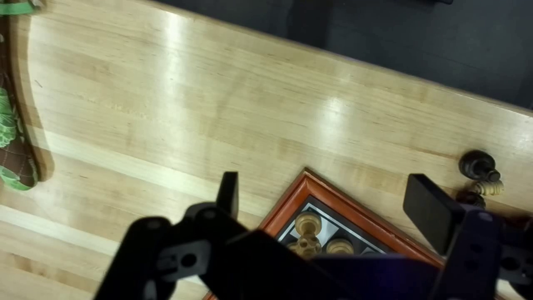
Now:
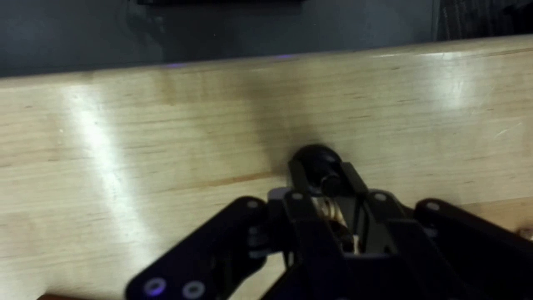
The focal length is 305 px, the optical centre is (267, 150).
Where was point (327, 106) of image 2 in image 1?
[500, 134]
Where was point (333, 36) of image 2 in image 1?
[449, 45]
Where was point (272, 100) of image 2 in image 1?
[473, 120]
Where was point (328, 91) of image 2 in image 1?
[505, 127]
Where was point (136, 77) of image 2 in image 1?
[411, 82]
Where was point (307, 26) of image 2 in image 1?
[429, 27]
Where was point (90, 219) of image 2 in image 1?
[347, 141]
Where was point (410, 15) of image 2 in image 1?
[532, 51]
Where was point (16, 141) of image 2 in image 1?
[337, 90]
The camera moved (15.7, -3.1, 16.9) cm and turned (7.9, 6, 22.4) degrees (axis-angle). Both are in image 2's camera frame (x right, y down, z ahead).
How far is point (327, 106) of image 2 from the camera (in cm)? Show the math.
Same point in image 1: (500, 134)
Lens distortion: small
Without the rotation = (500, 134) rotated by (-7.9, -6, -22.4) degrees = (437, 100)
Parallax in x = 437 - 327 = 110 px
Pixels from centre = 437 - 267 = 170 px
Depth = (focal length * move right - pixels from centre * move ahead) / parallax = (305 * 15.7 - 170 * 16.9) / 110 = (4788.5 - 2873) / 110 = 1915.5 / 110 = 17.4 cm
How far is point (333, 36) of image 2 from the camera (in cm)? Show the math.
Same point in image 1: (449, 45)
Lens distortion: small
Without the rotation = (449, 45) rotated by (-7.9, -6, -22.4) degrees = (361, 44)
Parallax in x = 361 - 333 = 28 px
Pixels from centre = 361 - 267 = 94 px
Depth = (focal length * move right - pixels from centre * move ahead) / parallax = (305 * 15.7 - 94 * 16.9) / 28 = (4788.5 - 1588.6) / 28 = 3199.9 / 28 = 114.3 cm
